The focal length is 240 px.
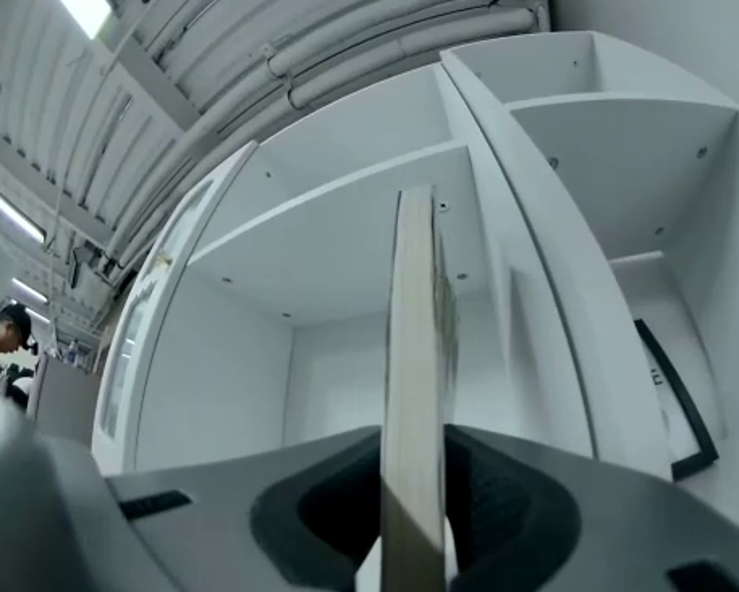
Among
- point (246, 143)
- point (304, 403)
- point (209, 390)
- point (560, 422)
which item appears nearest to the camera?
point (560, 422)

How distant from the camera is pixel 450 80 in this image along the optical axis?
24.7 centimetres

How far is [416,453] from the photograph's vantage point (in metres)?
0.073

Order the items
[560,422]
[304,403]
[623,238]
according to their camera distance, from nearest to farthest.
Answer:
[560,422] → [623,238] → [304,403]

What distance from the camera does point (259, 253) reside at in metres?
0.298

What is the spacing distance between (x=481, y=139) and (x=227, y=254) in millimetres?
310

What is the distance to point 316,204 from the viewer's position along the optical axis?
0.231 metres

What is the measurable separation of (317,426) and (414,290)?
0.374 metres

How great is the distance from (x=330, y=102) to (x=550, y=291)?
124.0cm

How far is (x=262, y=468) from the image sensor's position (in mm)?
60

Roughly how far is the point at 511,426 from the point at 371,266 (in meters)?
0.270

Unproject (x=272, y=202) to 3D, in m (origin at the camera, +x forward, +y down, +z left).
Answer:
(0.513, -0.201, 0.215)

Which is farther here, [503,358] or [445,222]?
[503,358]

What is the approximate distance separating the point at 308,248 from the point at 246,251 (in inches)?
3.21

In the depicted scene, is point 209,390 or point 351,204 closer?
point 351,204

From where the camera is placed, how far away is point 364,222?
24.7cm

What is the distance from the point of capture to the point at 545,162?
0.099 metres

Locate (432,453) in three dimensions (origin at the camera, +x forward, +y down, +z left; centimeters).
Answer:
(7.1, 5.3, -2.0)

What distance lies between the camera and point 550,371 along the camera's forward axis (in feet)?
0.246

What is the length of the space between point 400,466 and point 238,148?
1.459 m

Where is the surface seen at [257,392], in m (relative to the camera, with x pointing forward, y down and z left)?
(0.393, 0.160, 0.194)

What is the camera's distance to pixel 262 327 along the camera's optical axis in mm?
436
